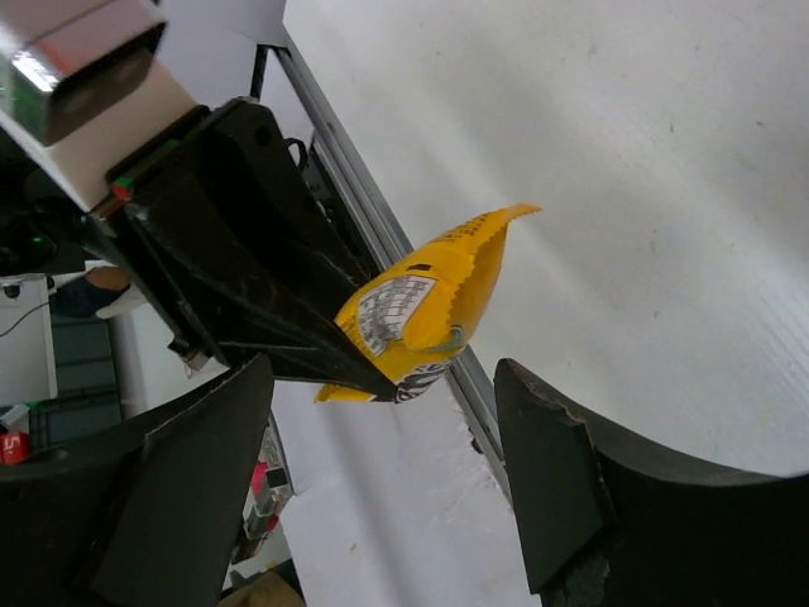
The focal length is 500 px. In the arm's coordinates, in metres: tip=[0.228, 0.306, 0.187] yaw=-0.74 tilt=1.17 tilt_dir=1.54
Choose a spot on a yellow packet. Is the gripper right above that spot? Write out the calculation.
Yellow packet: at (413, 316)
Where the gripper would land: (683, 325)
Offset right in the picture ≈ 0.011 m (measured in the arm's xy plane; from this camera angle, the point appears left of the landing spot)
Offset up in the picture ≈ 0.016 m
Picture right, in the arm's axes = (cos(yaw), sin(yaw)) = (cos(-0.74), sin(-0.74)) = (0.738, -0.674)
Picture up, in the arm's axes = (-sin(yaw), cos(yaw)) = (0.674, 0.738)
Move = offset right × picture right + offset up × picture up = 0.011 × (0.738, -0.674) + 0.016 × (0.674, 0.738) = (0.019, 0.004) m
Target = tip + move = (0.228, 0.306) + (0.019, 0.004) = (0.247, 0.310) m
Distance to move = √(0.019² + 0.004²) = 0.019 m
Lined up (within 0.02 m)? 0.019 < 0.02, so yes
